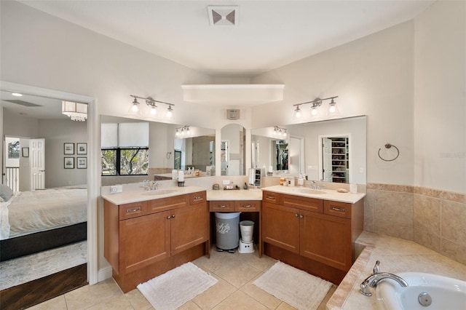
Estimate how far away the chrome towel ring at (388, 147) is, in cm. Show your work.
Opposite edges: (377, 152), (399, 152)
Real size ≈ 25.7 cm
Size in pixels = 399 − 377 = 22 px
Focal length ≈ 180 px
Depth = focal length × real size / size in pixels = 180 × 25.7 / 22 = 210.3 cm
